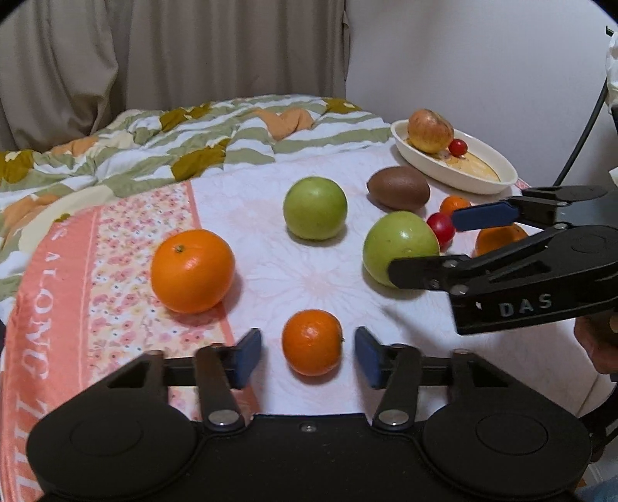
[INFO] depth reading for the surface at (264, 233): 9.6 inches.
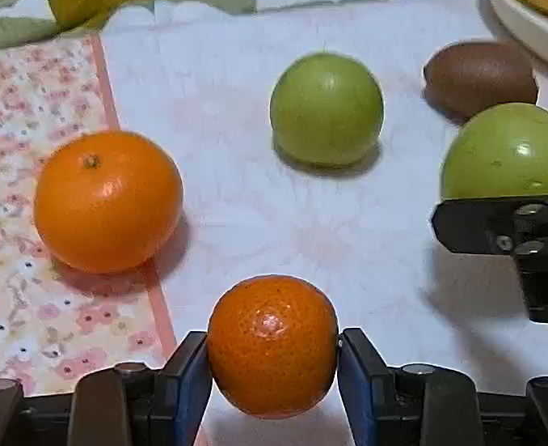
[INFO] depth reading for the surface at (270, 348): 5.3 inches.
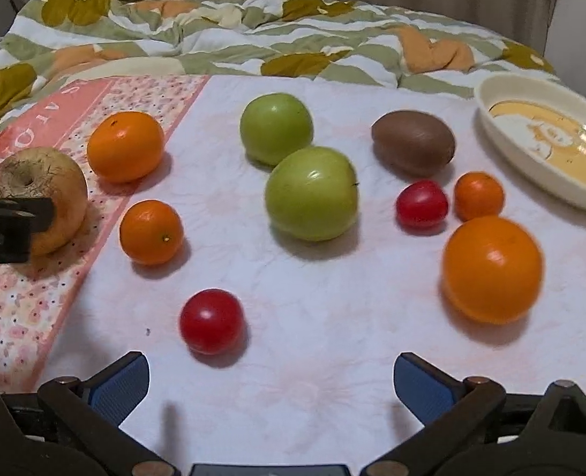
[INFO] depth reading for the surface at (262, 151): 10.7 inches.
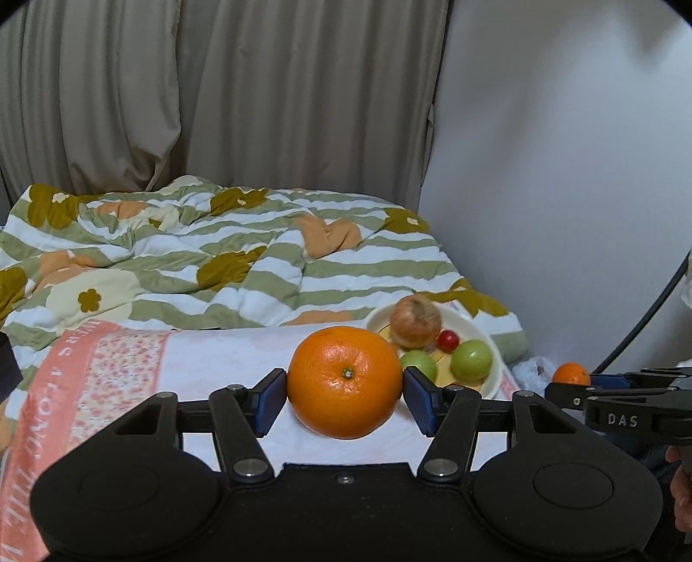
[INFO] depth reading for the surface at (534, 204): 32.0 inches.
